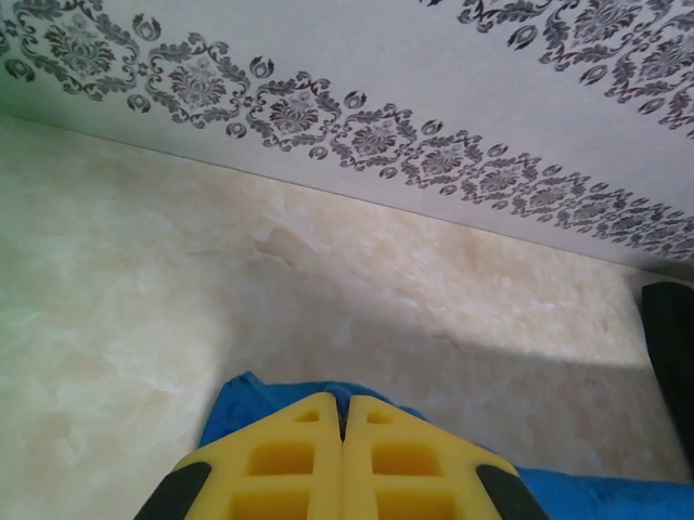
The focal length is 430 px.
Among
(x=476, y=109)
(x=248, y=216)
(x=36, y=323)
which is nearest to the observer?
(x=36, y=323)

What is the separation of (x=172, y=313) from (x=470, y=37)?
0.764 ft

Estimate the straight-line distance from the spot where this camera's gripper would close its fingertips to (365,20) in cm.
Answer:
19.7

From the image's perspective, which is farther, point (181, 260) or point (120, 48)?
point (181, 260)

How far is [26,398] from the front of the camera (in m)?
0.22

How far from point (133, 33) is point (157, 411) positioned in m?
0.20

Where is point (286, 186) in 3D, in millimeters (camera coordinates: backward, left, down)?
(-337, 42, -61)

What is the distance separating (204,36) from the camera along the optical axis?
0.22 metres

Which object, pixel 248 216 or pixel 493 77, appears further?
pixel 248 216

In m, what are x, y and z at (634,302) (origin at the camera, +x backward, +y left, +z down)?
(-0.503, -0.351, 0.047)

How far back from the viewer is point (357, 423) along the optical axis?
78 mm

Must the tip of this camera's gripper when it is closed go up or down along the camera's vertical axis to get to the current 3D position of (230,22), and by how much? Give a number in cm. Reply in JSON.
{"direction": "up", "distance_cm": 15.5}

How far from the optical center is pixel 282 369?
282 mm

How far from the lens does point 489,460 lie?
0.07 metres

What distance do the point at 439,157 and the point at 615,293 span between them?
322 millimetres

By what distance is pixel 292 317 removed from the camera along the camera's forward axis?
0.30 metres

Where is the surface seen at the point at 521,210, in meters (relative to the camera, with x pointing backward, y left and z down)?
(-0.395, -0.168, -0.049)

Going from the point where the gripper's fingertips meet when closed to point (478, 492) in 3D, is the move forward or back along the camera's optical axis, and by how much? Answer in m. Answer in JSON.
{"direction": "back", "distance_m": 0.036}

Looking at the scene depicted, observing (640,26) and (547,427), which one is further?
(547,427)

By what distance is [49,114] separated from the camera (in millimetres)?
262

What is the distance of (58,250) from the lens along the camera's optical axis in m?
0.25

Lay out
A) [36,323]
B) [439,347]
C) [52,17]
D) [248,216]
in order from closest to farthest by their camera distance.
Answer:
[52,17], [36,323], [248,216], [439,347]

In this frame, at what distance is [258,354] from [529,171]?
0.25 meters

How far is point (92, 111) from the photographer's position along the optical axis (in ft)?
0.86

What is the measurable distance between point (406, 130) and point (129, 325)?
215 mm

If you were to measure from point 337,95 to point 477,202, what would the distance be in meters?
0.18

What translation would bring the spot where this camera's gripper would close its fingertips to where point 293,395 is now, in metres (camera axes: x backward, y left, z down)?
(-0.183, 0.031, 0.052)
